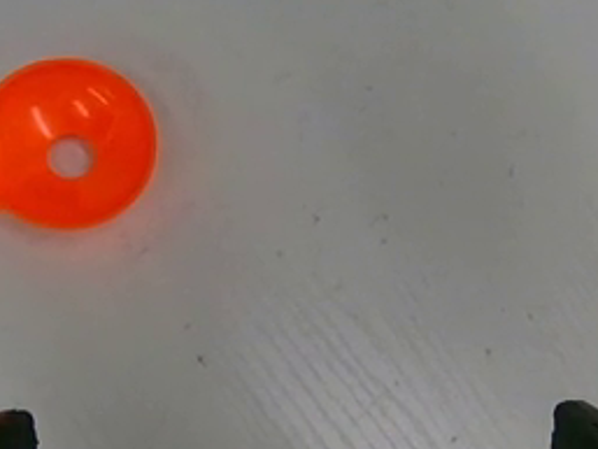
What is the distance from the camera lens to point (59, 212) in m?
0.245

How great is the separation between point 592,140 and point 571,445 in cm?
17.9

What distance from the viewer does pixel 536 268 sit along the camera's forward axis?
279 millimetres

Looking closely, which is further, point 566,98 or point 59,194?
point 566,98

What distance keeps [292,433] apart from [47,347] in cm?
7.1

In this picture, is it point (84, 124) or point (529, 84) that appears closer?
point (84, 124)

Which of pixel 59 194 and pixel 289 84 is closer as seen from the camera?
pixel 59 194

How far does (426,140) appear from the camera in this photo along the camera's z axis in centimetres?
28.4

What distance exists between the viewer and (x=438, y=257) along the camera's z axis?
0.275 m

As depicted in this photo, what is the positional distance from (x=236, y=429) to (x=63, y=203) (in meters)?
0.077

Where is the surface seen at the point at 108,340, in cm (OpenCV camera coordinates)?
(-5.2, 3.2, 25.4)

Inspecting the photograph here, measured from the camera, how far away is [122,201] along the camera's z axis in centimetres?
24.7

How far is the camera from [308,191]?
0.274 metres

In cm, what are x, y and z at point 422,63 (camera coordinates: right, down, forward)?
(3.9, -4.9, 29.1)

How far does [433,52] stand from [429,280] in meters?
0.073

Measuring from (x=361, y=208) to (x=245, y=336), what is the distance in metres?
0.052

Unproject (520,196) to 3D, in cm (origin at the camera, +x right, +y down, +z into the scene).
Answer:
(6.8, -0.8, 28.4)

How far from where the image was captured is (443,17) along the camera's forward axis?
297mm

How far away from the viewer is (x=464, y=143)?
28.6cm

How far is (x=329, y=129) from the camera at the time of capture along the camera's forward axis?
28.0cm

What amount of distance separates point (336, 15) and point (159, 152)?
71mm
